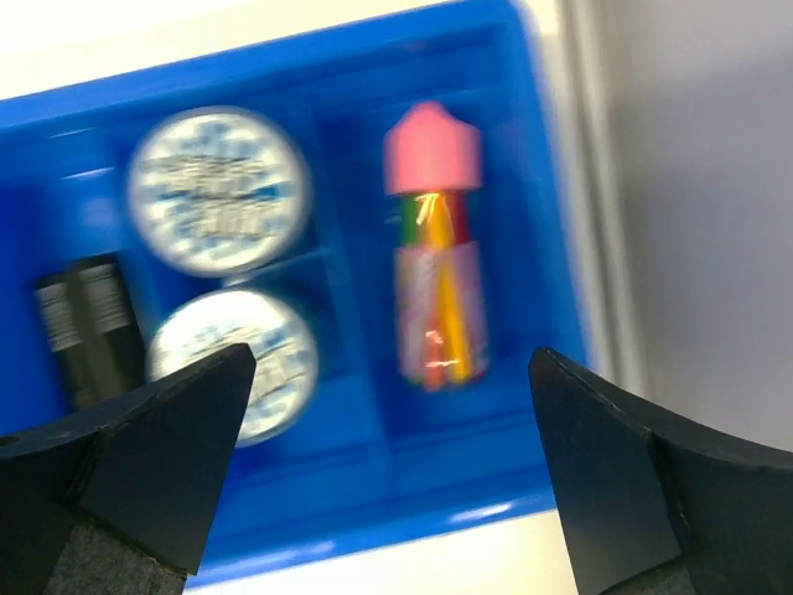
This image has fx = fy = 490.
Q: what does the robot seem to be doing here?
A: reaching into a bin to pick something up
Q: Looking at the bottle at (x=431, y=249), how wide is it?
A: 3.7 cm
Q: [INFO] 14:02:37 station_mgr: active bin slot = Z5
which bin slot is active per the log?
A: Z5
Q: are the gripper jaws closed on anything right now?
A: no, they're open
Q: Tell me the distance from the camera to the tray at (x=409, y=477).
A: 22.8 cm
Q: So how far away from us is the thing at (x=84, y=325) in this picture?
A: 24.2 cm
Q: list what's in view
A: blue divided tray, pink-topped bottle-like item, two round white-topped items, black items, gripper jaws
